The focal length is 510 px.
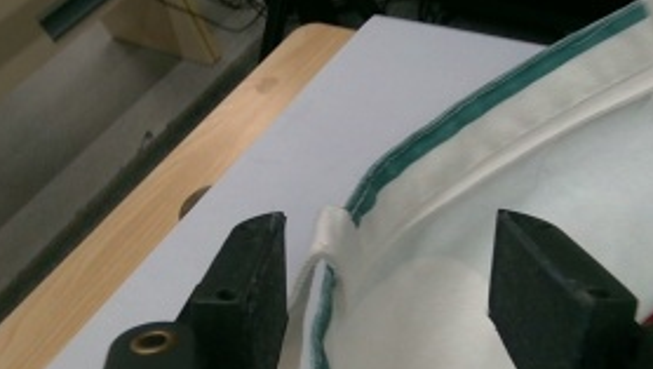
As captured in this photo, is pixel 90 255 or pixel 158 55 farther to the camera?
pixel 158 55

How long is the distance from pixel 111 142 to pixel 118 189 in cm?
19.4

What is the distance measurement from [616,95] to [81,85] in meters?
1.889

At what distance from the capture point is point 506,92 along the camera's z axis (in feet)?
0.652

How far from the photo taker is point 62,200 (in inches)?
56.49

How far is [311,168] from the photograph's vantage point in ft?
1.327

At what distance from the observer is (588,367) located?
0.230 feet

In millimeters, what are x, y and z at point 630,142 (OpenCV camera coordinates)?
(125, -17, 208)

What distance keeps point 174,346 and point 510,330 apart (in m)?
0.061

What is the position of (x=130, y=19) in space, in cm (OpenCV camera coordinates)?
(-65.7, -54.8, 176.8)

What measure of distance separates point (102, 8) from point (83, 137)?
0.424 metres

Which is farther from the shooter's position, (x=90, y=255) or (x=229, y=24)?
(x=229, y=24)

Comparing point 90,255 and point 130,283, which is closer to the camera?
point 130,283

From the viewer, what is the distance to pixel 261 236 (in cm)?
9.3

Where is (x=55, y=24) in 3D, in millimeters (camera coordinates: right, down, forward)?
(-662, -388, 1288)

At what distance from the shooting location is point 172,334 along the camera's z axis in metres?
0.068

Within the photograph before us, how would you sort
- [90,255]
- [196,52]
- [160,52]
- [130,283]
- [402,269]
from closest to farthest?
[402,269] < [130,283] < [90,255] < [196,52] < [160,52]

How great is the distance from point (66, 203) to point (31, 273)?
214 millimetres

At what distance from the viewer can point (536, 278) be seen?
8.3 centimetres

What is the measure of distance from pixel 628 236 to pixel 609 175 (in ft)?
0.090

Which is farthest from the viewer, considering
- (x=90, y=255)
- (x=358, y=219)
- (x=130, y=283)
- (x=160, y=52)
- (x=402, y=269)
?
(x=160, y=52)

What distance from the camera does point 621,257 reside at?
191 millimetres

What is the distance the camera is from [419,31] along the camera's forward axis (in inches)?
18.97
